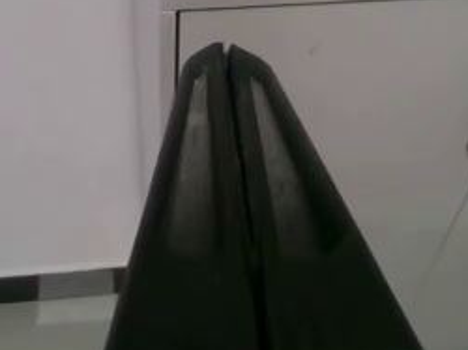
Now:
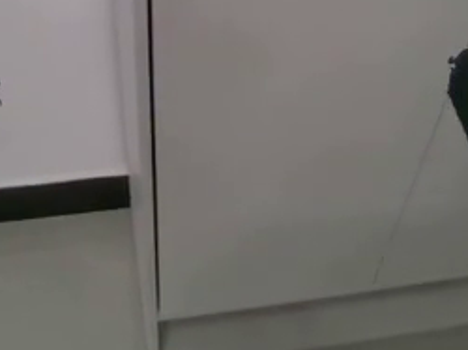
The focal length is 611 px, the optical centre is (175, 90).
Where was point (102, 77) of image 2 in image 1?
[126, 187]
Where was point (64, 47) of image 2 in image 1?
[94, 165]
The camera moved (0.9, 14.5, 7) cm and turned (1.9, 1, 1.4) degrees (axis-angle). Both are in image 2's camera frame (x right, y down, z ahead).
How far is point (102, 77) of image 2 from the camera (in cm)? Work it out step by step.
In image 1: (126, 187)
Lens distortion: small
Corrected for the turn = (126, 187) rotated by (-1.9, -1, -1.4) degrees = (118, 209)
Parallax in y = 209 - 77 = 132 px
Pixels from centre = 209 - 90 = 119 px
Depth = (focal length * move down - pixels from centre * move ahead) / parallax = (611 * 14.5 - 119 * 7) / 132 = (8859.5 - 833) / 132 = 8026.5 / 132 = 60.8 cm
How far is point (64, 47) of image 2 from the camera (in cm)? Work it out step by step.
In image 1: (94, 165)
Lens distortion: small
Corrected for the turn = (94, 165) rotated by (-1.9, -1, -1.4) degrees = (85, 188)
Parallax in y = 188 - 47 = 141 px
Pixels from centre = 188 - 90 = 98 px
Depth = (focal length * move down - pixels from centre * move ahead) / parallax = (611 * 14.5 - 98 * 7) / 141 = (8859.5 - 686) / 141 = 8173.5 / 141 = 58.0 cm
